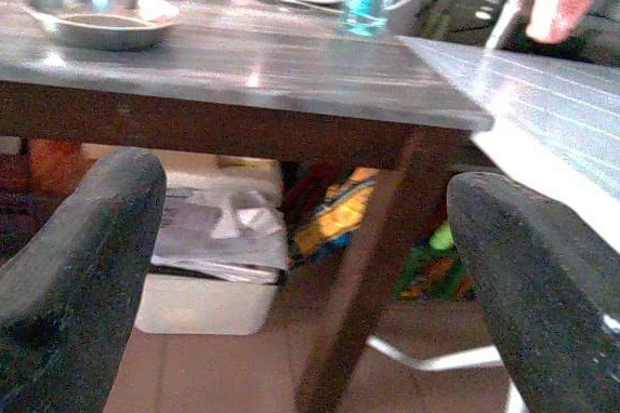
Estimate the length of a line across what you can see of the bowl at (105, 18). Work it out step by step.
Actual size ≈ 13.5 cm
Edges: (27, 11), (172, 25)
Size in the image = sqrt((172 - 27)^2 + (25 - 11)^2) = 146 px
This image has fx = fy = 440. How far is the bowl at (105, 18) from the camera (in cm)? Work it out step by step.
Depth = focal length * actual size / size in the image = 440 * 13.5 / 146 = 40.7 cm
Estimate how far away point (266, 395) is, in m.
0.880
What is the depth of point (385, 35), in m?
0.704
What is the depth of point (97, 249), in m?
0.066
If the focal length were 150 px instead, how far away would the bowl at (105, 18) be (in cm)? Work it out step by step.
Depth = focal length * actual size / size in the image = 150 * 13.5 / 146 = 13.9 cm
